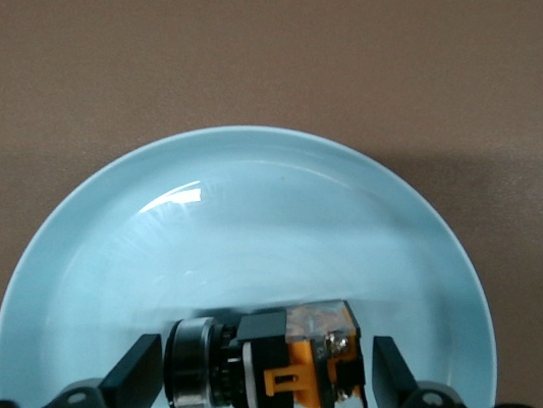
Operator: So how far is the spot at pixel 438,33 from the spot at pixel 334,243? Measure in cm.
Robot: 9.3 cm
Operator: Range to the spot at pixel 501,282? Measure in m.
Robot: 0.157 m
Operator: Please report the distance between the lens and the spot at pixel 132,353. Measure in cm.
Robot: 13.7 cm
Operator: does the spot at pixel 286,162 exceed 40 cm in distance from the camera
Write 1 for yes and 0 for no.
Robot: 0
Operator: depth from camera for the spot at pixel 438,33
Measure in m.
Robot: 0.154 m
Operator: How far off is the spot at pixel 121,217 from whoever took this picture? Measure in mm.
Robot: 153 mm
